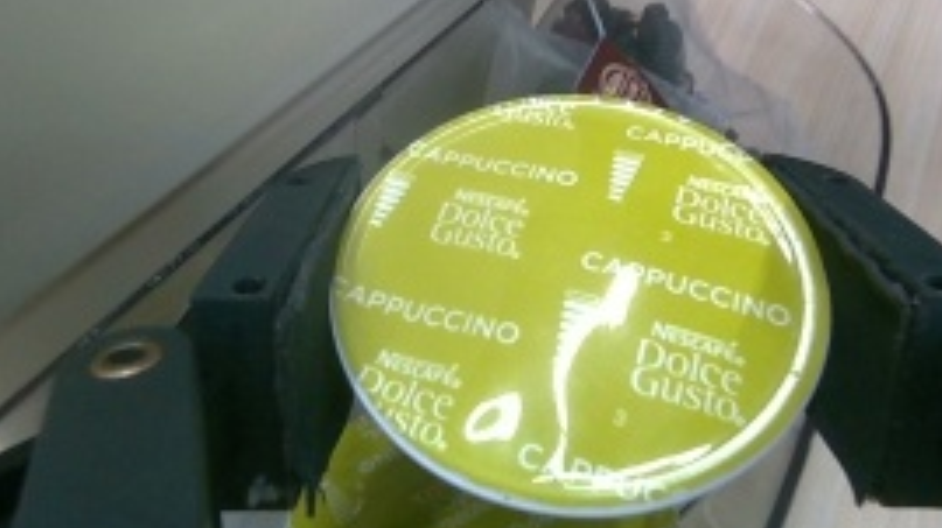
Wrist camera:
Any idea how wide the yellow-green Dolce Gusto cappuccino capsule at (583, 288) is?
Roughly 51 mm
